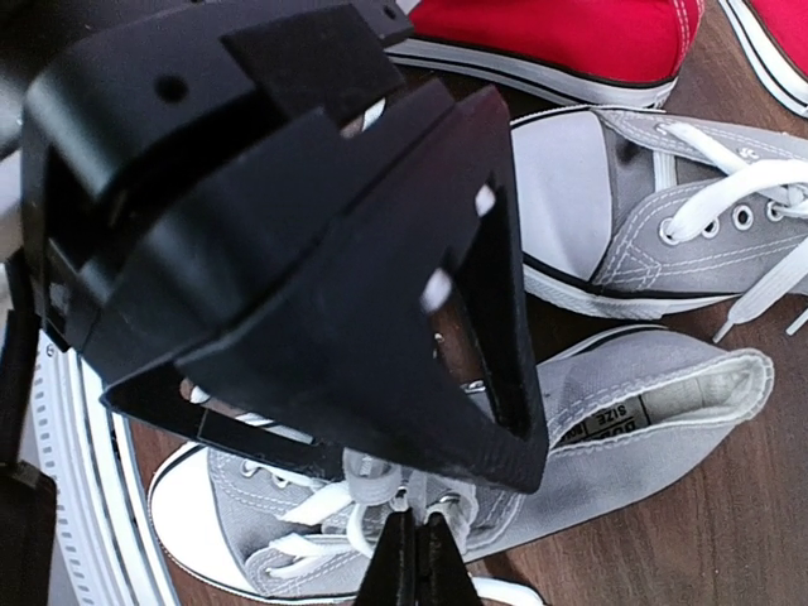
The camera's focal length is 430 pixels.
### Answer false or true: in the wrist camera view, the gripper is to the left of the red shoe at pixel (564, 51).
true

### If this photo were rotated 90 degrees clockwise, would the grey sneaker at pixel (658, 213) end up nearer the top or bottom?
bottom

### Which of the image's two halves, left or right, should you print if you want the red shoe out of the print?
left

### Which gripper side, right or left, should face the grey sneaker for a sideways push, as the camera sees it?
right

